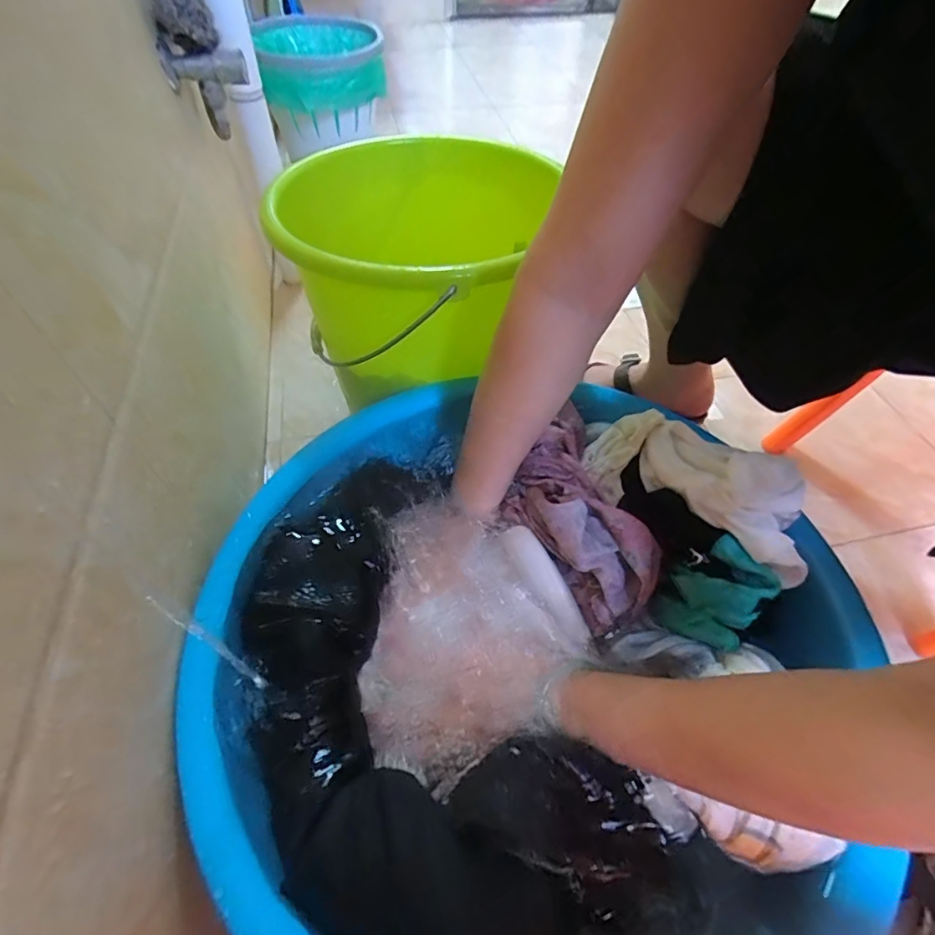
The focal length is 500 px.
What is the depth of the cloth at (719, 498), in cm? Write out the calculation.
Opposite edges: (641, 447), (807, 569)
Real size ≈ 16.6 cm
Size in the image = √((807 - 641)² + (569 - 447)²) = 206 px
Depth = focal length × real size / size in the image = 500 × 16.6 / 206 = 40.3 cm
